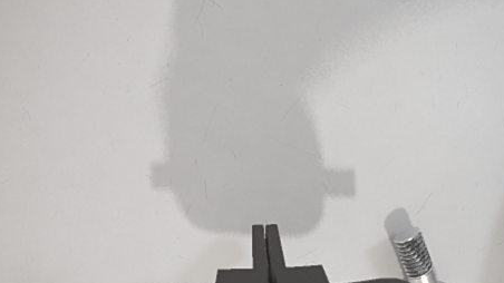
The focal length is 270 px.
- Test item: indicate whether the bolt is located left or right of the gripper.
= right
- How far should the end effector advance along its axis to be level with point (269,25) (centimeters)? Number only.
= 5.8
- Checking: how far is the bolt from my camera right now (centimeters)? Number only.
= 11.1
- Where does point (269,25) sit laterally compared with the fingertips (centimeters)?
= 0.5 right
